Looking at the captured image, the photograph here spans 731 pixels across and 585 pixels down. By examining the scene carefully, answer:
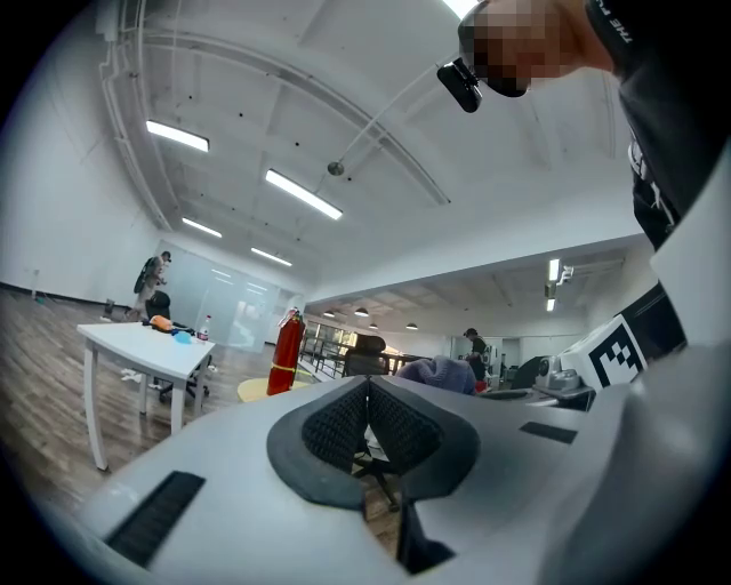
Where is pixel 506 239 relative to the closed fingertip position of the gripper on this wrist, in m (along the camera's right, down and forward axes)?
(1.698, -0.700, 1.625)

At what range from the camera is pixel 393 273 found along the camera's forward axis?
3102 mm

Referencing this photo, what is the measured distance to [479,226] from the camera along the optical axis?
2067mm

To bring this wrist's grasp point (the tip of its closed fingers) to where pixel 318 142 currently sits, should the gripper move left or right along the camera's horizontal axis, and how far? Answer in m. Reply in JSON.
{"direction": "left", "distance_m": 0.762}

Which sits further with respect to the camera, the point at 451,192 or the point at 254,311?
the point at 254,311

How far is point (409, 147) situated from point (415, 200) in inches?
40.79

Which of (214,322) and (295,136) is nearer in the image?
(295,136)

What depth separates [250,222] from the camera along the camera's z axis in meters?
4.491

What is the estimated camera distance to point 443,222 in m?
2.558

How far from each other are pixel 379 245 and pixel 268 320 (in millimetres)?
4477

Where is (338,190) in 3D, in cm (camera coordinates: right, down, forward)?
(-55.0, -198.6, 306.5)

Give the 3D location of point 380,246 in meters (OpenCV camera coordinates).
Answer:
(0.304, -1.000, 3.685)

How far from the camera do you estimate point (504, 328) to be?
17.428ft

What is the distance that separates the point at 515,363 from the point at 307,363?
7262 millimetres

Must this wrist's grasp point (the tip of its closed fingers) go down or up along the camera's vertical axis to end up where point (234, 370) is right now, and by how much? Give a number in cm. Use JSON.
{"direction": "down", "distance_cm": 145.7}

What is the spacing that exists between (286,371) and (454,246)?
2.479 metres

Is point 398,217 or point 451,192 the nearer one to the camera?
point 451,192

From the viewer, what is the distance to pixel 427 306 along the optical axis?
666.4 cm

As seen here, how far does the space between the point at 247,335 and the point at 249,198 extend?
4094 mm

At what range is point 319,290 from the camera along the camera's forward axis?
5.597m

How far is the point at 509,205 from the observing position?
1.775 metres

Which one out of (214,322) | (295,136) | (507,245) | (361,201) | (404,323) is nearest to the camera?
(507,245)

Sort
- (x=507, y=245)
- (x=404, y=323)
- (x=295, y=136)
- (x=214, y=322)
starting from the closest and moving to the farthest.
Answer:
(x=507, y=245), (x=295, y=136), (x=214, y=322), (x=404, y=323)

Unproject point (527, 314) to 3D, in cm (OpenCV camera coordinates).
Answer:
(575.1, 81.7, 488.9)

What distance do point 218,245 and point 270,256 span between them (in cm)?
215.7

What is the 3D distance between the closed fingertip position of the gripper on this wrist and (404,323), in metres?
6.947

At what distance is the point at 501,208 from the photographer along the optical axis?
185.8 cm
